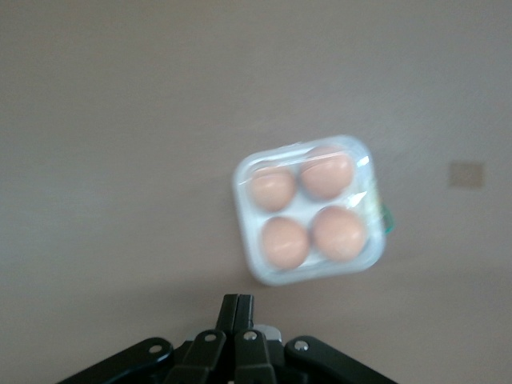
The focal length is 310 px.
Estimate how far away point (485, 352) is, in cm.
25.7
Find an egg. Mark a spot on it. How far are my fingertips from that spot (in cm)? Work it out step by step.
Where the fingertips would meet: at (239, 312), depth ~ 16.4 cm
Egg: at (338, 230), depth ~ 22.7 cm
Ahead = object depth - fingertip depth = 22.7 - 16.4 = 6.3 cm
Right of the fingertips ~ 6.9 cm
Down from the fingertips ~ -3.7 cm
Total distance = sqrt(ahead**2 + right**2 + down**2) = sqrt(6.3**2 + 6.9**2 + (-3.7)**2) = 10.0 cm
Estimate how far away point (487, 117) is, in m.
0.27
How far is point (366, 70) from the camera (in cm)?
27.8
